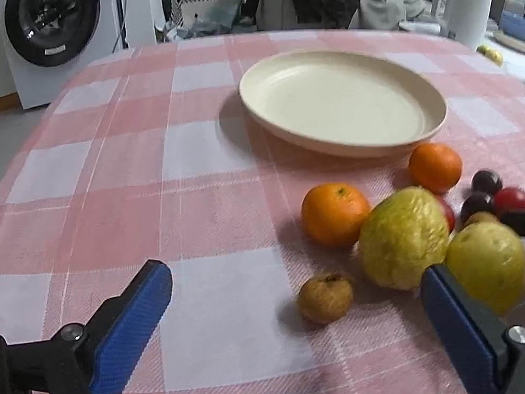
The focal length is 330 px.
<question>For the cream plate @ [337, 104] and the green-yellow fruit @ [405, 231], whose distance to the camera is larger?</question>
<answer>The cream plate.</answer>
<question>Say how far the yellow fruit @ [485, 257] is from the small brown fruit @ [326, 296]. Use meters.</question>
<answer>Approximately 0.077 m.</answer>
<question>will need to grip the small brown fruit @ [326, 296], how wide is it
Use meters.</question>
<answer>Approximately 0.027 m.</answer>
